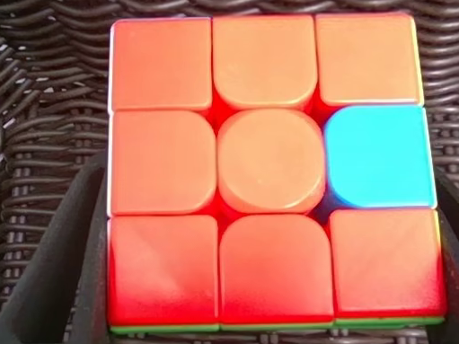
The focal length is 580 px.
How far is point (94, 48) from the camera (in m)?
0.179
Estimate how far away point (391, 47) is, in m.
0.113
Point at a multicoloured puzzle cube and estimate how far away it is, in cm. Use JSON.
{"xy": [274, 233], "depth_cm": 10.2}
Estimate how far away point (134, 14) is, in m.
0.163
